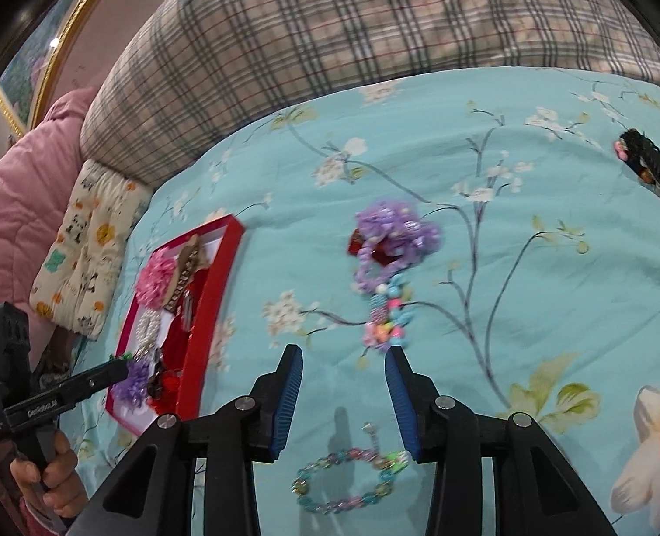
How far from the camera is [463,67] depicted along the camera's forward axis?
0.932 ft

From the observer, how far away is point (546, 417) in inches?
3.61

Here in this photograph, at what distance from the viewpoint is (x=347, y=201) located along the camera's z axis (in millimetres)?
279

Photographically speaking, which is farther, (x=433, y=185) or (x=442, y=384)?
(x=433, y=185)

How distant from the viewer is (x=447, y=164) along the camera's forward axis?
226mm

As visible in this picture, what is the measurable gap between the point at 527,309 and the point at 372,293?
118mm

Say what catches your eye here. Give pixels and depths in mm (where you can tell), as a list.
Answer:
- plaid blanket (335, 49)
- black comb clip (645, 158)
- beaded bracelet (348, 481)
- purple bead charm (387, 263): 214 mm
- printed pillow (81, 245)

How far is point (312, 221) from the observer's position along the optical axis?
289 mm

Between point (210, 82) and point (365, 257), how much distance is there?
0.420 m

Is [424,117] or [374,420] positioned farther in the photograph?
[424,117]

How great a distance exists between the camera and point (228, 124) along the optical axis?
0.431 meters

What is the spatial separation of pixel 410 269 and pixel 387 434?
0.401 feet

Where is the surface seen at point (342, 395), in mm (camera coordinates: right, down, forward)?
(8, 89, 175)

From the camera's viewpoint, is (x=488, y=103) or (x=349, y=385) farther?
(x=488, y=103)

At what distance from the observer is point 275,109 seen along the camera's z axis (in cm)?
40.3

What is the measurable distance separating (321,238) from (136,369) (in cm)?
29.0

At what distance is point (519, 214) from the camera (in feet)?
0.541

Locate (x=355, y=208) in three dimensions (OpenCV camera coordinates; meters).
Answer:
(0.026, -0.061, 0.271)
